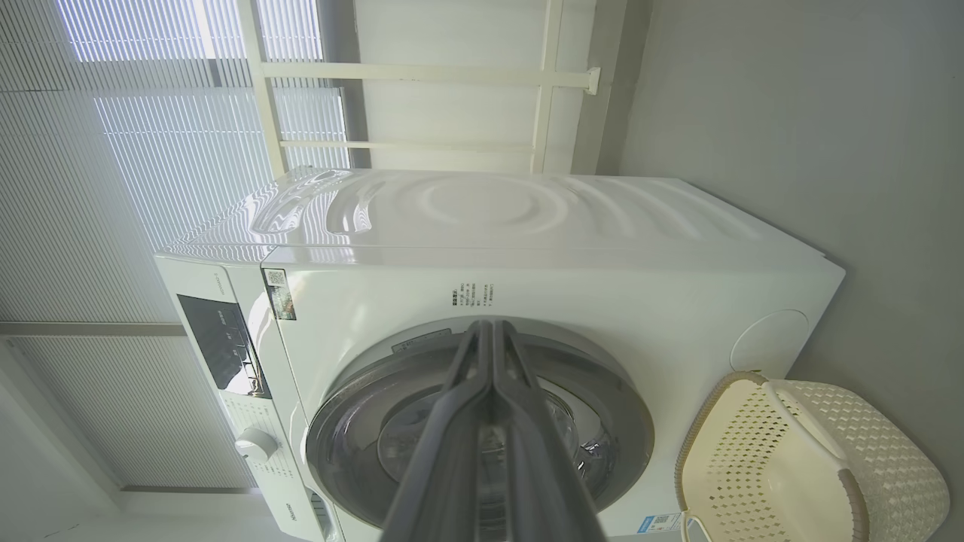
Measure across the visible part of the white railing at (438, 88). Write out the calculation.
Physical size ~ 100.4 cm
Opposite edges: (254, 88), (596, 88)
Size in pixels = 596 - 254 = 342 px
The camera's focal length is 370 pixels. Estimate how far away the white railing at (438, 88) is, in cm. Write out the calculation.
Depth = focal length * physical size / size in pixels = 370 * 100.4 / 342 = 108.6 cm
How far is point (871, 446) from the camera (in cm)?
34.2
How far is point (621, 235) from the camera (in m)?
0.489
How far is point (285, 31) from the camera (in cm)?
106.9
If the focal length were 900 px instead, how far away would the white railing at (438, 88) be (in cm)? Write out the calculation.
Depth = focal length * physical size / size in pixels = 900 * 100.4 / 342 = 264.2 cm
